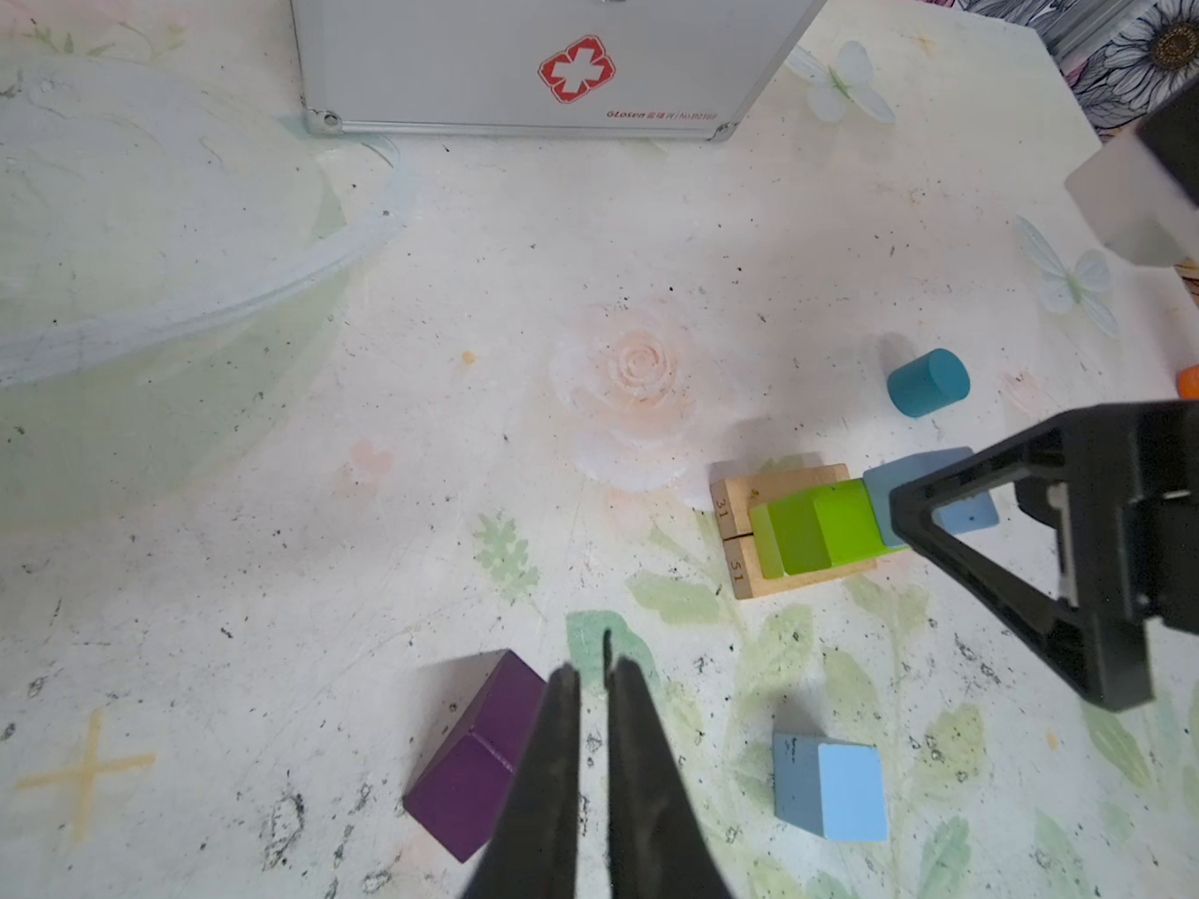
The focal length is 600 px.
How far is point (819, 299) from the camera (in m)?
0.37
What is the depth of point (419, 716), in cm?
21.6
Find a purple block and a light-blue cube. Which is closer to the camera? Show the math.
Purple block: pixel (457, 796), depth ≈ 19.8 cm
Light-blue cube: pixel (828, 781), depth ≈ 22.8 cm
Depths: 19.8 < 22.8
Closer to the camera: purple block
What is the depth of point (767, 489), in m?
0.29
